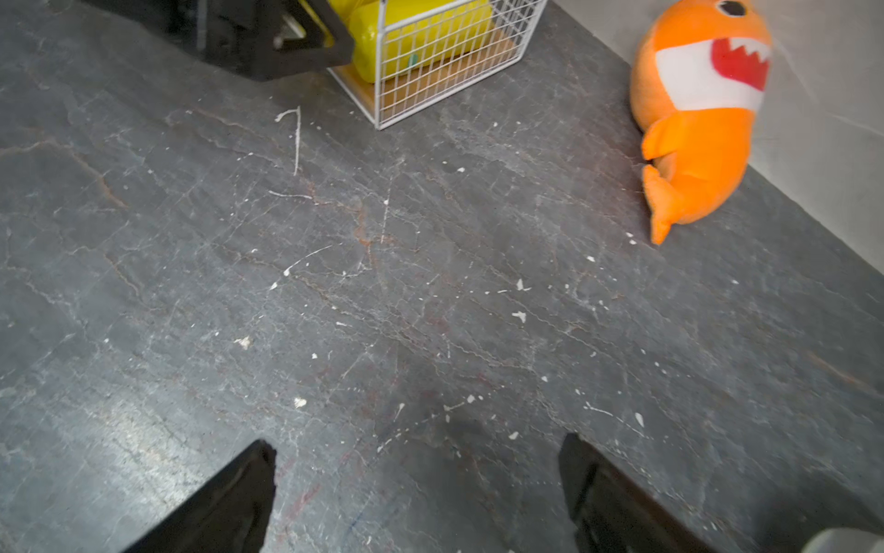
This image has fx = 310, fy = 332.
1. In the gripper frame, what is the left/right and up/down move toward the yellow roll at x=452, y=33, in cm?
Right 2.0 cm, then up 14.4 cm.
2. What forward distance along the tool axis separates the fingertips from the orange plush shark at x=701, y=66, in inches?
10.1 in.
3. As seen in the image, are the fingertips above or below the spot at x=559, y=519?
Above.
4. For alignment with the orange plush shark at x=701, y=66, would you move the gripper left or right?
Right.
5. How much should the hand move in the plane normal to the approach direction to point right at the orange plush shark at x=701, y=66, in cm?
Right 23.7 cm, then up 12.1 cm.
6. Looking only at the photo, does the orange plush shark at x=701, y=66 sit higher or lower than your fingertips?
Higher.
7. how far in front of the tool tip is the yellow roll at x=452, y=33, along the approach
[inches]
10.3 in.
